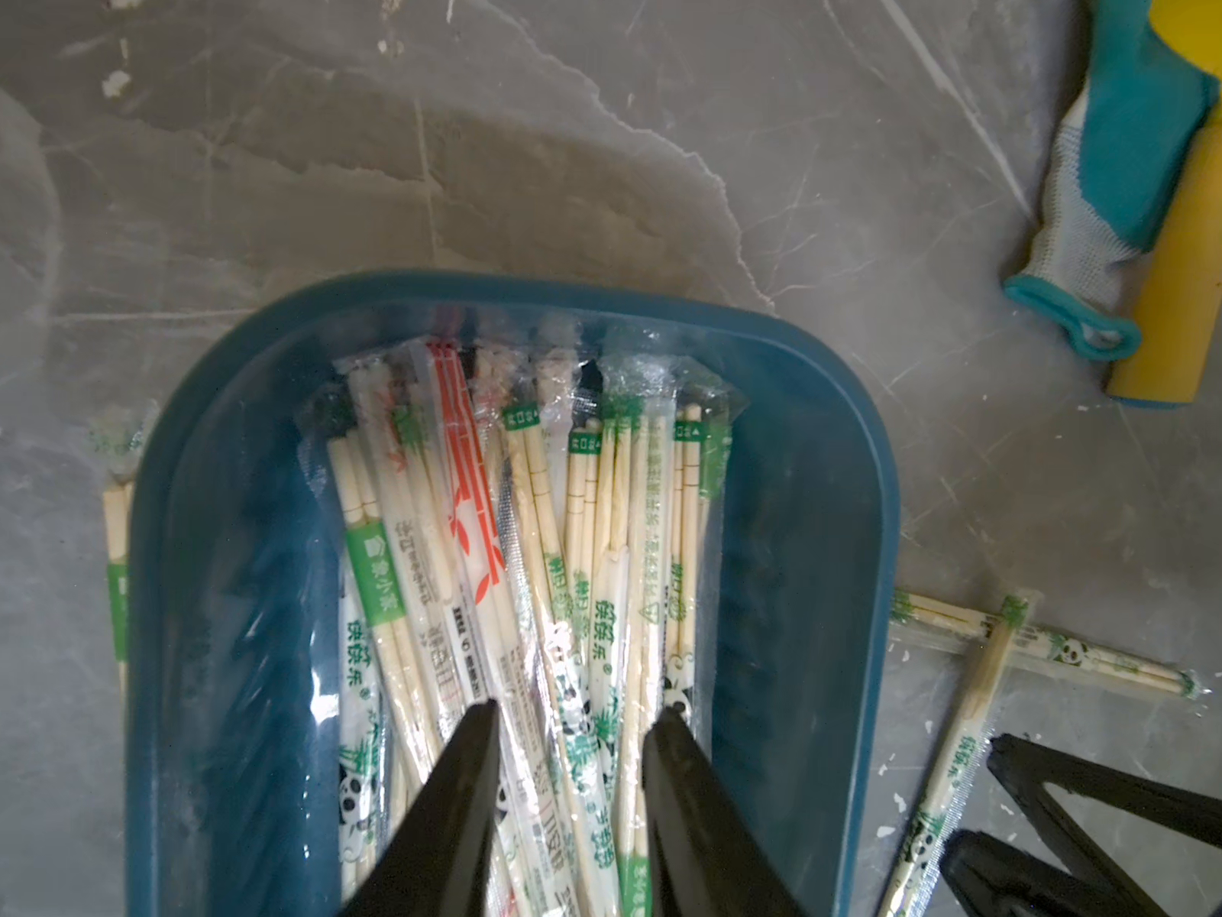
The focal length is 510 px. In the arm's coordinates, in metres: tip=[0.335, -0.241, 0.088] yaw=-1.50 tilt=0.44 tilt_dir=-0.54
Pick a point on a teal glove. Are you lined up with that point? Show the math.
Teal glove: at (1147, 97)
Going straight down, the gripper lands at: (507, 600)
Gap right in the picture ~ 0.246 m
Gap up in the picture ~ 0.162 m
Picture right, in the arm's axes = (cos(yaw), sin(yaw)) = (cos(-1.50), sin(-1.50)) = (0.071, -0.997)
Picture up, in the arm's axes = (-sin(yaw), cos(yaw)) = (0.997, 0.071)
Move = gap right * picture right + gap up * picture up = 0.246 * (0.071, -0.997) + 0.162 * (0.997, 0.071) = (0.179, -0.234) m
New position = tip + move = (0.335, -0.241) + (0.179, -0.234) = (0.514, -0.475) m
Distance to move = sqrt(0.179**2 + (-0.234)**2) = 0.295 m
Lined up (within 0.02 m)? 0.295 >= 0.02, so no
